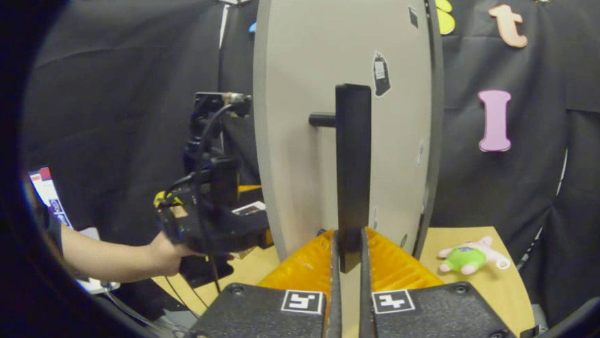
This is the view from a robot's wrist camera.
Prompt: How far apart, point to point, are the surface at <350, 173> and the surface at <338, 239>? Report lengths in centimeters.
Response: Approximately 5.0 centimeters

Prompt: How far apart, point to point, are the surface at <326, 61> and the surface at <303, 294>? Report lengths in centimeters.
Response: Approximately 16.0 centimeters

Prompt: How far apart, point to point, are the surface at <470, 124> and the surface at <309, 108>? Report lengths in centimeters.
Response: Approximately 102.8 centimeters

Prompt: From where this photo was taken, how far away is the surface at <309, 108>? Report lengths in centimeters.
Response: Approximately 14.0 centimeters

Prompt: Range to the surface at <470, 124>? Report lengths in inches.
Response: Approximately 30.9 inches

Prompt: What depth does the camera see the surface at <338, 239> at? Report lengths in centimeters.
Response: Approximately 13.1 centimeters

